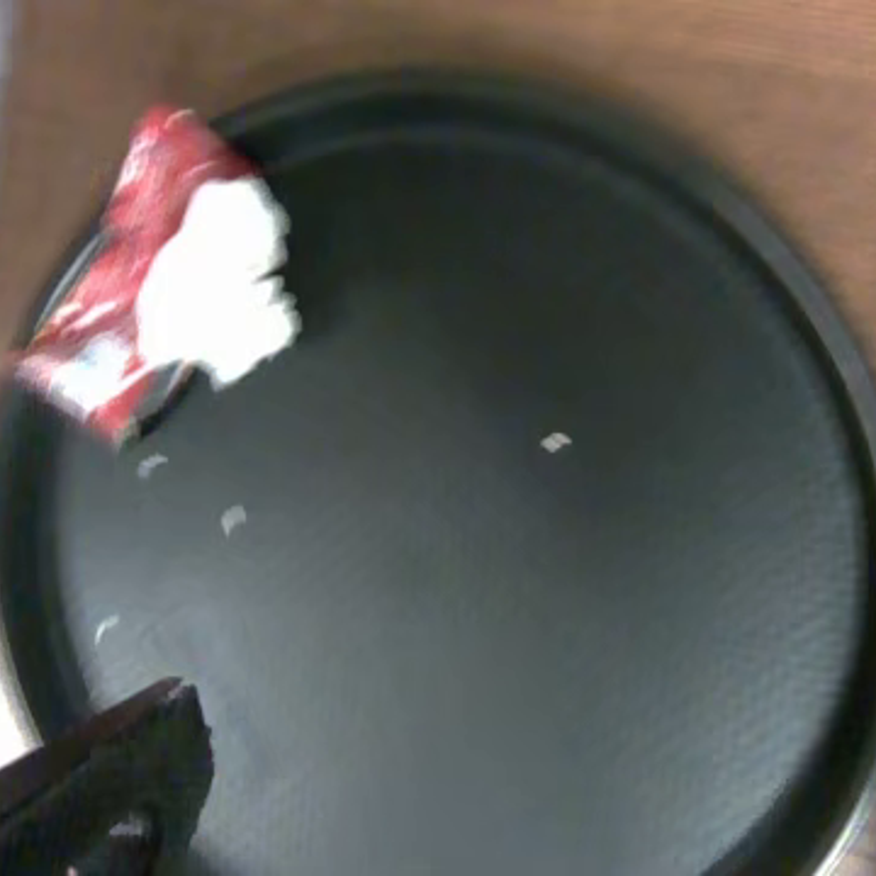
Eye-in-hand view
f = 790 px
Which way, left or right in the camera view, would the red wrapper at pixel 79,363 need to slide to close the horizontal gap with the white tissue scrap at pixel 220,319?
Right
A tray lid slides in from the camera's right side. Which is hidden last: the red wrapper at pixel 79,363 or the white tissue scrap at pixel 220,319?
The red wrapper
